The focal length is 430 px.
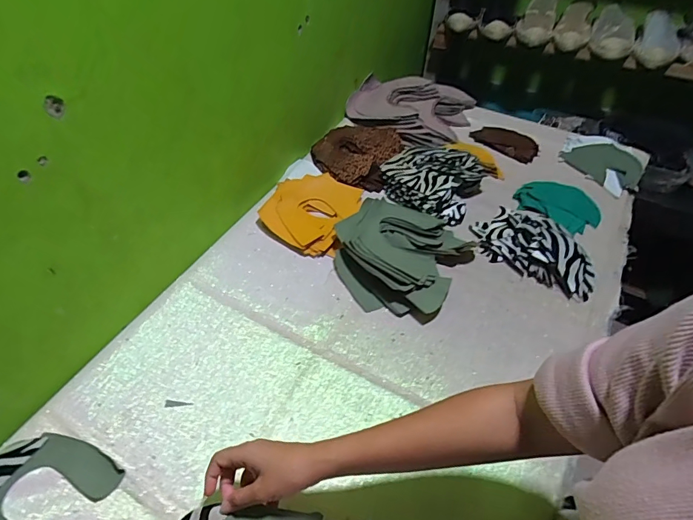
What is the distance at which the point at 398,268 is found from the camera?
2.198 ft

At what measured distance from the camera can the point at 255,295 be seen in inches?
26.70

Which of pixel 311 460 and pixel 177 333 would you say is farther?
pixel 177 333

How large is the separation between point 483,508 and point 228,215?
56.9 cm

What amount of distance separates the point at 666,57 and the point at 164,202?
103.4cm

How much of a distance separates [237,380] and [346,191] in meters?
0.408

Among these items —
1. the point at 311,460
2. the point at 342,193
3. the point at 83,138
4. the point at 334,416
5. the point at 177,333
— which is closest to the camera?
the point at 311,460

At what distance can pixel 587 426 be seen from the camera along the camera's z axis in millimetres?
316

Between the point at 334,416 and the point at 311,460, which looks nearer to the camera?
the point at 311,460

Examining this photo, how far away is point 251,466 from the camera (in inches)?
16.55

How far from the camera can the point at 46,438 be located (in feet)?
1.652

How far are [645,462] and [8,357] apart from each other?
0.599 meters

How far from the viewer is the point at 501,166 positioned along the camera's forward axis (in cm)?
90.4

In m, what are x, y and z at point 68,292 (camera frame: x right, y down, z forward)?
(-0.354, 0.041, 0.516)

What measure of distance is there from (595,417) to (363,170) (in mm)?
613

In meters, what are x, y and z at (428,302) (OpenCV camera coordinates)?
(0.119, 0.063, 0.654)

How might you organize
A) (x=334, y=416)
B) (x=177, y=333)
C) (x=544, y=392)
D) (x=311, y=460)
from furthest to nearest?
(x=177, y=333) → (x=334, y=416) → (x=311, y=460) → (x=544, y=392)

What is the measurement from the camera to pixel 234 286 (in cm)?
68.6

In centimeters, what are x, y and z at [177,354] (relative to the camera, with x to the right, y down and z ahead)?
(-24.5, 13.7, 60.2)

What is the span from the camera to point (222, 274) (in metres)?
0.693

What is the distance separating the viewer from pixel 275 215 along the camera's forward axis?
2.486 feet

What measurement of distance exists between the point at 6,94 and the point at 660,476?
22.22 inches

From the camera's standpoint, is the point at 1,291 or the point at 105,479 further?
the point at 105,479
